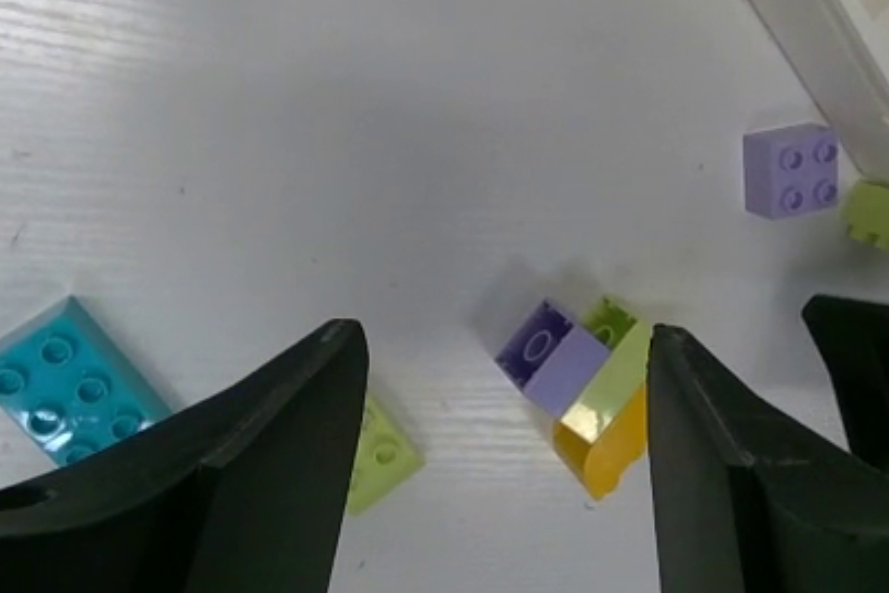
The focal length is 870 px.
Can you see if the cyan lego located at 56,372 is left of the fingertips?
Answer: yes
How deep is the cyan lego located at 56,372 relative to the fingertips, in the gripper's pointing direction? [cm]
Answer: 5.2
